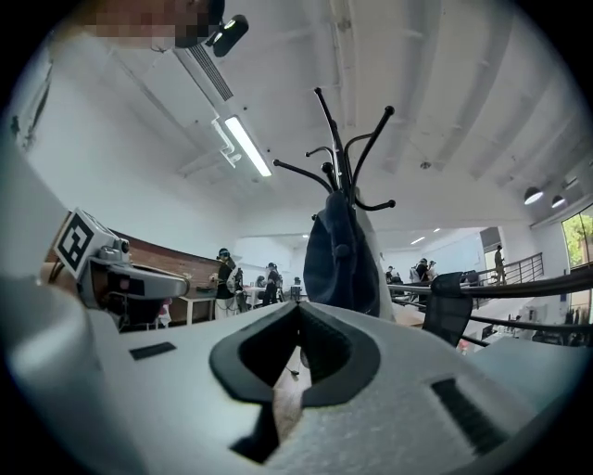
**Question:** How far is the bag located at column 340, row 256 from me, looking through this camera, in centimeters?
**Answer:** 18.1 cm

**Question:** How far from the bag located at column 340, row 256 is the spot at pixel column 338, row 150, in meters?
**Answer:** 0.364 m

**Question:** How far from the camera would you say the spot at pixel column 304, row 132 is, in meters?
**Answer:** 2.084 m

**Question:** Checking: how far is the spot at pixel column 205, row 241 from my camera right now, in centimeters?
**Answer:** 268.5 cm

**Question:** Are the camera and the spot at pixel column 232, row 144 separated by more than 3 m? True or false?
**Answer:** false

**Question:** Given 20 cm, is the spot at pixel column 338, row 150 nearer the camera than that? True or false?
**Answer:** false

